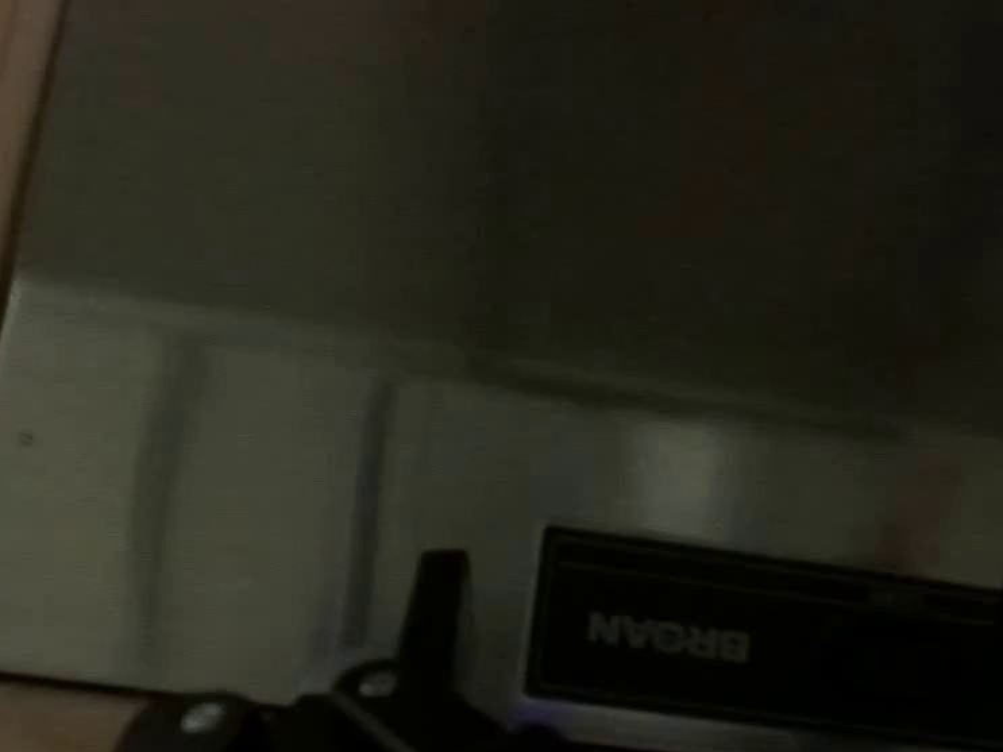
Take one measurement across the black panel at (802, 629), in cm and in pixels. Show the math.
Actual span ≈ 2.9 cm
Opposite edges: (791, 724), (811, 563)
Span in pixels = sqrt((811 - 791)^2 + (724 - 563)^2) = 162 px
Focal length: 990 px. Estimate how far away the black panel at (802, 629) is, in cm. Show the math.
Depth = focal length * actual span / span in pixels = 990 * 2.9 / 162 = 17.7 cm
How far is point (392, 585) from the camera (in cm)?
17.1
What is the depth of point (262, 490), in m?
0.17
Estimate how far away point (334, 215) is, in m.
0.18
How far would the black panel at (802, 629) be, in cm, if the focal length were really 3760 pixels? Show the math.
Depth = focal length * actual span / span in pixels = 3760 * 2.9 / 162 = 67.3 cm
